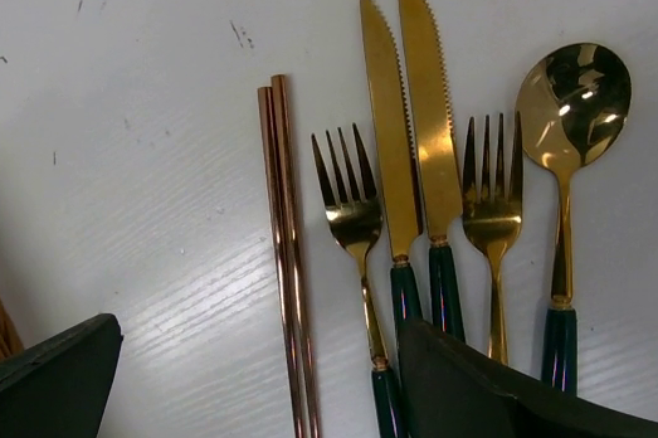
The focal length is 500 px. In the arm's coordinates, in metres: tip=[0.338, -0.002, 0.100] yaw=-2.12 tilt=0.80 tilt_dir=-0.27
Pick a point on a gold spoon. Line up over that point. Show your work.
Gold spoon: at (574, 97)
Going straight down, the gripper lands at: (317, 285)
Offset right in the picture ~ 0.103 m
Offset up in the picture ~ 0.079 m
Picture right, in the arm's axes = (cos(yaw), sin(yaw)) = (cos(-2.12), sin(-2.12)) = (-0.522, -0.853)
Picture up, in the arm's axes = (-sin(yaw), cos(yaw)) = (0.853, -0.522)
Move = offset right * picture right + offset up * picture up = 0.103 * (-0.522, -0.853) + 0.079 * (0.853, -0.522) = (0.014, -0.129) m
New position = tip + move = (0.338, -0.002) + (0.014, -0.129) = (0.352, -0.131) m
Length of the move = sqrt(0.014**2 + (-0.129)**2) = 0.130 m
Lined up before the move (within 0.02 m)? 0.130 >= 0.02, so no
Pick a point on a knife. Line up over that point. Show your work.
Knife: at (432, 113)
Going straight down, the gripper lands at: (317, 285)
Offset right in the picture ~ 0.050 m
Offset up in the picture ~ 0.076 m
Picture right, in the arm's axes = (cos(yaw), sin(yaw)) = (cos(-2.12), sin(-2.12)) = (-0.522, -0.853)
Picture up, in the arm's axes = (-sin(yaw), cos(yaw)) = (0.853, -0.522)
Move = offset right * picture right + offset up * picture up = 0.050 * (-0.522, -0.853) + 0.076 * (0.853, -0.522) = (0.039, -0.082) m
New position = tip + move = (0.338, -0.002) + (0.039, -0.082) = (0.377, -0.084) m
Length of the move = sqrt(0.039**2 + (-0.082)**2) = 0.091 m
Lined up before the move (within 0.02 m)? 0.091 >= 0.02, so no
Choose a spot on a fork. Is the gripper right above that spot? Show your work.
Fork: at (354, 217)
Going straight down, the gripper lands at: (317, 285)
Offset right in the picture ~ 0.018 m
Offset up in the picture ~ 0.032 m
Picture right, in the arm's axes = (cos(yaw), sin(yaw)) = (cos(-2.12), sin(-2.12)) = (-0.522, -0.853)
Picture up, in the arm's axes = (-sin(yaw), cos(yaw)) = (0.853, -0.522)
Move = offset right * picture right + offset up * picture up = 0.018 * (-0.522, -0.853) + 0.032 * (0.853, -0.522) = (0.018, -0.032) m
New position = tip + move = (0.338, -0.002) + (0.018, -0.032) = (0.356, -0.034) m
Length of the move = sqrt(0.018**2 + (-0.032)**2) = 0.037 m
Lined up (within 0.02 m)? 0.037 >= 0.02, so no
